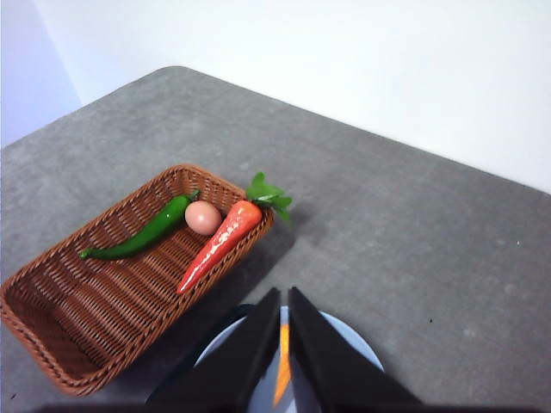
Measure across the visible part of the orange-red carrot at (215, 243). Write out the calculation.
True size ≈ 12.0 cm
Edge pixels: (182, 277), (255, 204)
Size in the image = sqrt((255 - 182)^2 + (277 - 204)^2) = 103 px
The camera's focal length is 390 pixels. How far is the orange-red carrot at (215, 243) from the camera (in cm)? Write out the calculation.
Distance from the camera = focal length * true size / size in the image = 390 * 12.0 / 103 = 45.4 cm
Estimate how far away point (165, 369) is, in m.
0.419
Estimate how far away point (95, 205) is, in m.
0.618
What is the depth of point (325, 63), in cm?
68.9
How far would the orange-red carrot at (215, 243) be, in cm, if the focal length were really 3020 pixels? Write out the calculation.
Distance from the camera = focal length * true size / size in the image = 3020 * 12.0 / 103 = 351.8 cm
